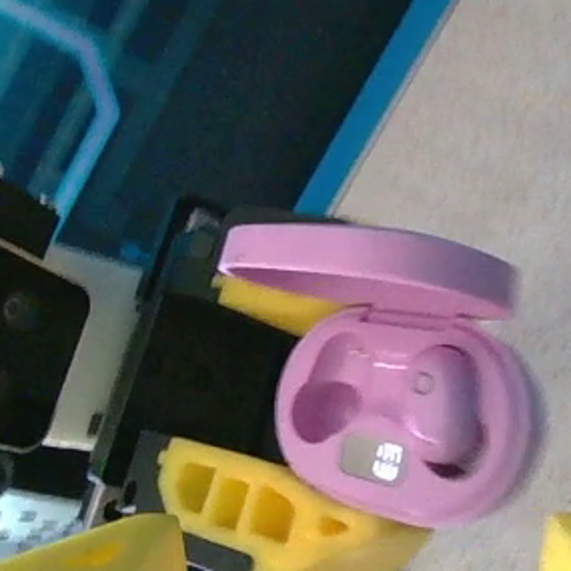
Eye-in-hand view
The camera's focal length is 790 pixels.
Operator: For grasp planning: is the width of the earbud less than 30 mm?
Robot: Yes
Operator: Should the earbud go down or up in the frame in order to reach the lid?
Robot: Up
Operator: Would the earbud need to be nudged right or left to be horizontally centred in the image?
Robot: Left
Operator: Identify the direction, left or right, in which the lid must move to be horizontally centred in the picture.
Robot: Left
